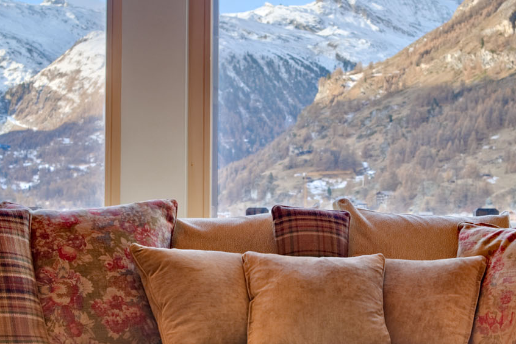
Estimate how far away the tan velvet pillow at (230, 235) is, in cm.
245.9
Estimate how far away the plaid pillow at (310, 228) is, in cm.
240.0
